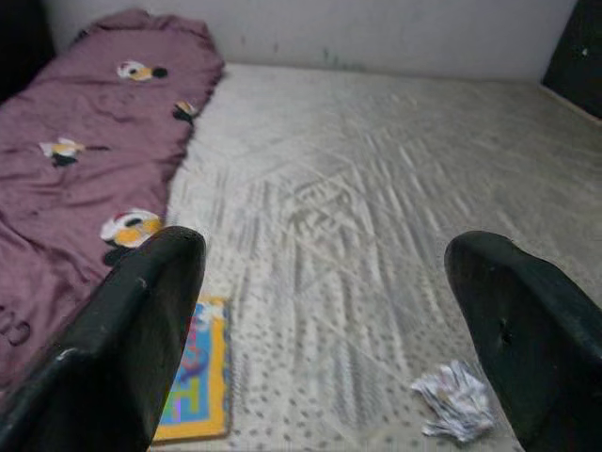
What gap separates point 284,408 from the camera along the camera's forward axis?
0.414 meters

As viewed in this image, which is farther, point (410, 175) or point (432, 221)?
point (410, 175)

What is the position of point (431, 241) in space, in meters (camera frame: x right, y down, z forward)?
(0.219, 0.025, 0.654)

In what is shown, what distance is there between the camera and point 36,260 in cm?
49.2

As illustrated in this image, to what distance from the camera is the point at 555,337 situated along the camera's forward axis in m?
0.061

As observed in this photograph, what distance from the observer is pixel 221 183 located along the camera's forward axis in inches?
29.76

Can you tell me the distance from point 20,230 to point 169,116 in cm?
42.7

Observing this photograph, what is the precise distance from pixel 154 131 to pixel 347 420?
0.716m

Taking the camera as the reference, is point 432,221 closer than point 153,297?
No

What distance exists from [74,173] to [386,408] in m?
0.657

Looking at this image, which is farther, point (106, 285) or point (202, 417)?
point (202, 417)

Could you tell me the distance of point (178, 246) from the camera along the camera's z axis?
8.6 cm

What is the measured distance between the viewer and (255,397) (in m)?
0.422

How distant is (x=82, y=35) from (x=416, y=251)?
1.239 metres

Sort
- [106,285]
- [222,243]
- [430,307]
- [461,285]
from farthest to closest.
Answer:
[222,243], [430,307], [461,285], [106,285]

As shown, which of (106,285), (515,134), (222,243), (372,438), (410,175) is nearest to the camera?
(106,285)

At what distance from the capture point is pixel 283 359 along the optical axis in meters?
0.460

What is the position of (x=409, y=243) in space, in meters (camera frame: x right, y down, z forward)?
(0.179, 0.028, 0.645)

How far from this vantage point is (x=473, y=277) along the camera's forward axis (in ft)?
0.287

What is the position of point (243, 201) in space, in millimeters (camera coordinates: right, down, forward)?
(-111, -46, 708)

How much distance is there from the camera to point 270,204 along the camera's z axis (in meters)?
0.708

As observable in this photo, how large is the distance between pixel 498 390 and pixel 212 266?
1.728 feet

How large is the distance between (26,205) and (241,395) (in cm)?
49.0
